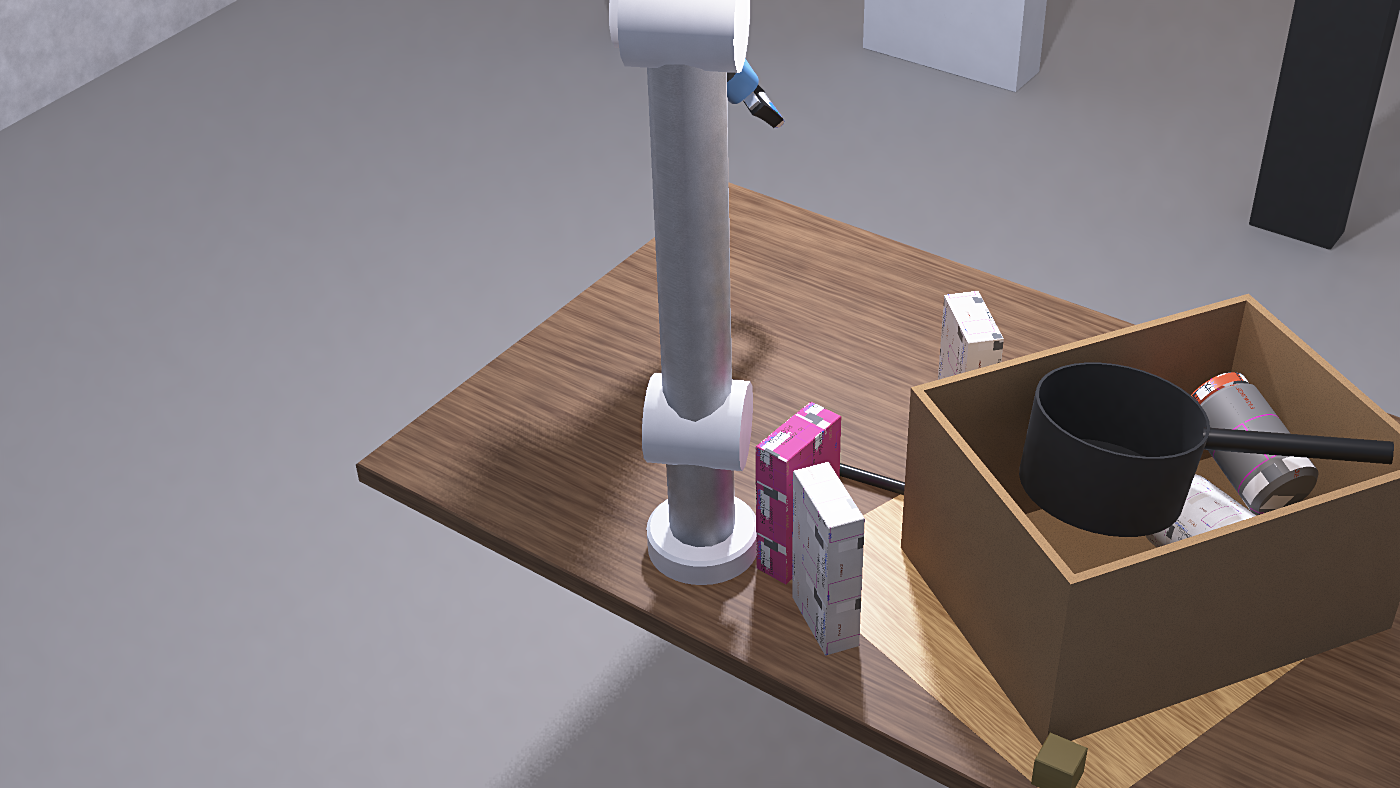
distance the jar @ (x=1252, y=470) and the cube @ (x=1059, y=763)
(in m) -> 0.35
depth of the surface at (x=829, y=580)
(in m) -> 1.62
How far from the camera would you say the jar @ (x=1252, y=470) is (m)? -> 1.63
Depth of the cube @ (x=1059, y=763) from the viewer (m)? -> 1.52
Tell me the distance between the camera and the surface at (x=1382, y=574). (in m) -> 1.63
